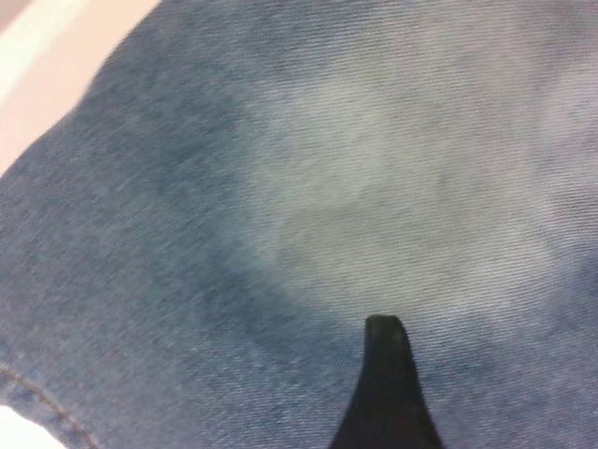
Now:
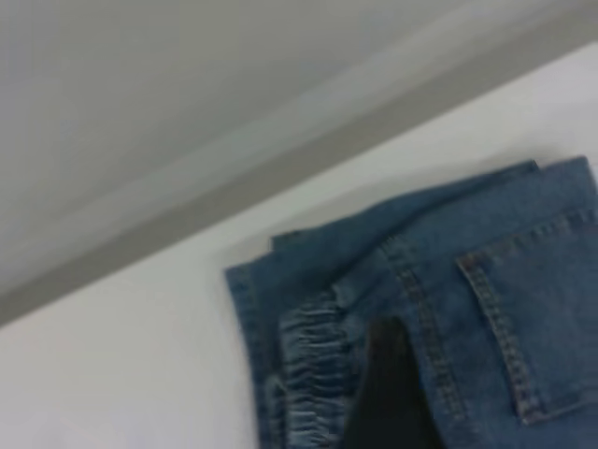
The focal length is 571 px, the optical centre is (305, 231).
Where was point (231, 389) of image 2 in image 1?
out of view
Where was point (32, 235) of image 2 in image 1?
out of view
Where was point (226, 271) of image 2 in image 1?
out of view
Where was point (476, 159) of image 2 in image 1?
out of view
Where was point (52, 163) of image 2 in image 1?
out of view
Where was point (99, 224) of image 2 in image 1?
out of view
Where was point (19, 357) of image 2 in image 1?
out of view
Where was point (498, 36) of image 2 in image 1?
out of view
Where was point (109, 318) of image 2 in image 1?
out of view
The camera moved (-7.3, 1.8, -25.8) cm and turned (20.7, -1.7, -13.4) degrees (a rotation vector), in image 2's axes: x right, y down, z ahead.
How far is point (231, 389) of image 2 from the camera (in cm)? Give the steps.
Match in image 1: out of view, so can't triangulate
Depth by eye ~ 44.4 cm
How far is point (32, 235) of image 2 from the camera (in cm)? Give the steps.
Match in image 1: out of view, so can't triangulate
Depth by eye ~ 48.5 cm
